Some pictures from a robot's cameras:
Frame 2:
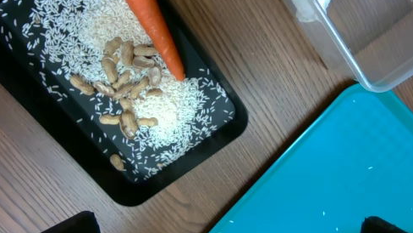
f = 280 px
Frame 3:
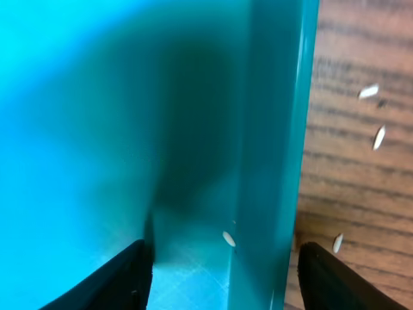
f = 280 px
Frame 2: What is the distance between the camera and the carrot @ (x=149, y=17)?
Approximately 29.4 cm.
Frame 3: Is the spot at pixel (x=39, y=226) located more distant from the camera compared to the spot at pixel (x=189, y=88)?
yes
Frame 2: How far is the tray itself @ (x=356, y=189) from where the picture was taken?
It's roughly 36.8 cm from the lens.
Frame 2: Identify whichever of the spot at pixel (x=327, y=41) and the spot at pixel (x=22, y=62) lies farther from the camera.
The spot at pixel (x=22, y=62) is the more distant one.
